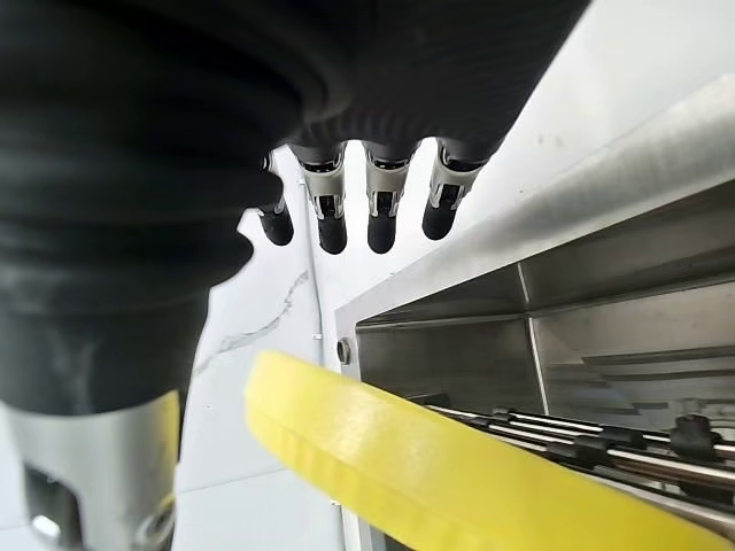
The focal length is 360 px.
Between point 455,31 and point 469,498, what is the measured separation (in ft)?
0.302

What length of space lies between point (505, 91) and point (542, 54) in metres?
0.011

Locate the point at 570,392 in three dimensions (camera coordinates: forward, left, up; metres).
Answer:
(0.247, -0.149, -0.067)

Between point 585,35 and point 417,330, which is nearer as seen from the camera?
point 585,35

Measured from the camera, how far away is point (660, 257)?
0.479 feet

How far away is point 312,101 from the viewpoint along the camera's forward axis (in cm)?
6.3

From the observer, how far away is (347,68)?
0.200 ft

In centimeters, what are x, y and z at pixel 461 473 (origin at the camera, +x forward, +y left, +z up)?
(8.6, -2.6, -4.2)

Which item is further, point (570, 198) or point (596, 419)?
point (596, 419)

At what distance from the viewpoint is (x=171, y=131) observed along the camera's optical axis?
0.046 m

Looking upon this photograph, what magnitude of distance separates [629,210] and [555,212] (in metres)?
0.022

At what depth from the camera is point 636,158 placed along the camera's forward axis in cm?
9.3

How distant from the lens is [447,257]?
17.0cm

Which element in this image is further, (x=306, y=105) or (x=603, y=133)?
(x=603, y=133)

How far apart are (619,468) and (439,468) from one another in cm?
6.2

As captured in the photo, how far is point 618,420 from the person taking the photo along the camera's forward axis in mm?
216

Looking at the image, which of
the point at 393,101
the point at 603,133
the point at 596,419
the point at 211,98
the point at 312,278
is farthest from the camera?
the point at 312,278

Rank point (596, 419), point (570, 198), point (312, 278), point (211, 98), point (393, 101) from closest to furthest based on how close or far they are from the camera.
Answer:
point (211, 98), point (393, 101), point (570, 198), point (596, 419), point (312, 278)

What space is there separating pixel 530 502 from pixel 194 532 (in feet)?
1.663

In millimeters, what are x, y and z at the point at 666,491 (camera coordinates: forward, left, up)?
(90, -79, -50)

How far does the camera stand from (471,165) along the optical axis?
0.118 m

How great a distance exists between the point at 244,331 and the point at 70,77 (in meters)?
0.491

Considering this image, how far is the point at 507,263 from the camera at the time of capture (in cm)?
13.7
